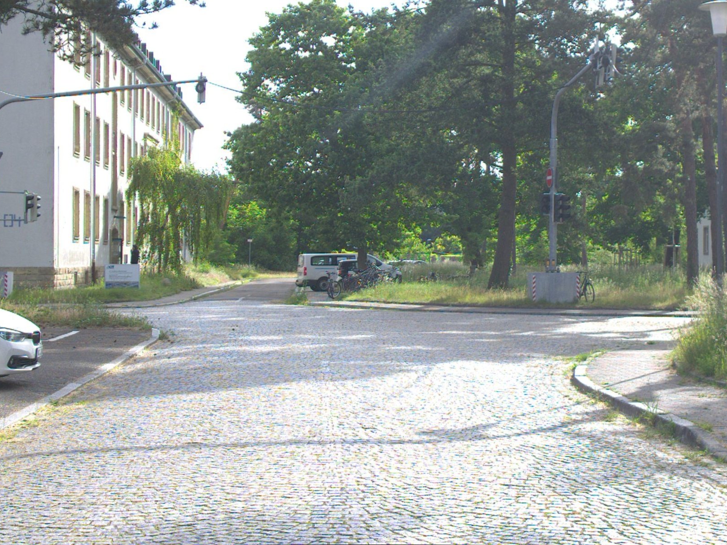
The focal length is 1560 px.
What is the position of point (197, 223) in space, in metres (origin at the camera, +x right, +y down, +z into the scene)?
(-8.26, -2.43, 77.40)

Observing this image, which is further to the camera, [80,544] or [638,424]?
[638,424]

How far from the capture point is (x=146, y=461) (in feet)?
39.4

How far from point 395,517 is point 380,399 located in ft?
26.1

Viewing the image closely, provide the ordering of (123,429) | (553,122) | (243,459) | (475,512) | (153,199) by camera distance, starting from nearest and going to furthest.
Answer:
(475,512)
(243,459)
(123,429)
(553,122)
(153,199)

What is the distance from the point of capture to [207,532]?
8789 mm

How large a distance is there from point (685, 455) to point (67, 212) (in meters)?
47.7

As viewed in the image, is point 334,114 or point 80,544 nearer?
point 80,544

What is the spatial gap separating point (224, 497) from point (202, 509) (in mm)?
490

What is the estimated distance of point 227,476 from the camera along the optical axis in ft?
36.4

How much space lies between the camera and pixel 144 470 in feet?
37.7

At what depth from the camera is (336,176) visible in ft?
216

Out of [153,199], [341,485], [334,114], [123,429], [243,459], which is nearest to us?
[341,485]

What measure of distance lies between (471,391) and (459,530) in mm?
9691

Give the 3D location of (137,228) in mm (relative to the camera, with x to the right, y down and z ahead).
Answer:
(-11511, -2233, 79217)

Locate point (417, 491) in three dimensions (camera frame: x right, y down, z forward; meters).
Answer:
(0.36, 1.44, 10.32)

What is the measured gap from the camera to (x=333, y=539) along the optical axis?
336 inches

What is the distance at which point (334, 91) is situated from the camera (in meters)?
66.6

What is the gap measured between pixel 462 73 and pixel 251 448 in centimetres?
3935

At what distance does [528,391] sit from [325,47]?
49871 mm

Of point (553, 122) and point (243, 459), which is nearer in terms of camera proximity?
point (243, 459)

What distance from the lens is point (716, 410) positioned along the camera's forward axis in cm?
1553

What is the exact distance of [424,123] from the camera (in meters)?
53.2
